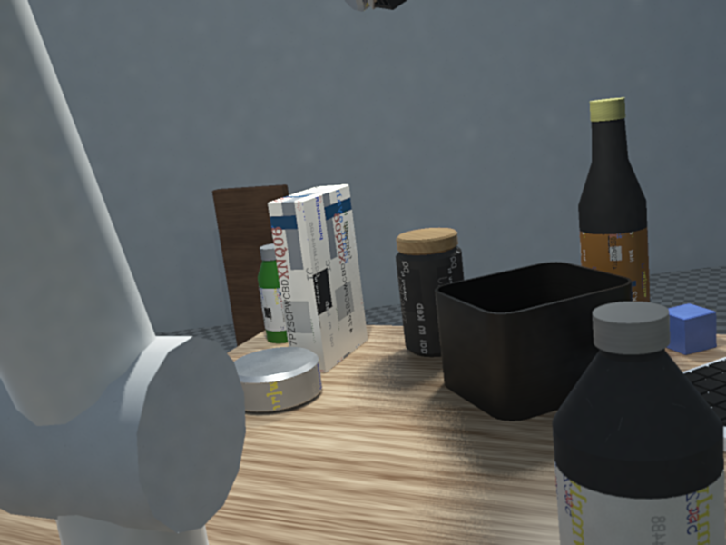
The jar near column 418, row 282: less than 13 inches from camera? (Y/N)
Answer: N
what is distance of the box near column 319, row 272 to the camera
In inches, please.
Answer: 29.6 inches
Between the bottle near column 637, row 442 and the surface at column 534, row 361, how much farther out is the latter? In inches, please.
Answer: 11.8 inches
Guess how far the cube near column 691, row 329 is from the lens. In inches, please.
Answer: 27.3 inches
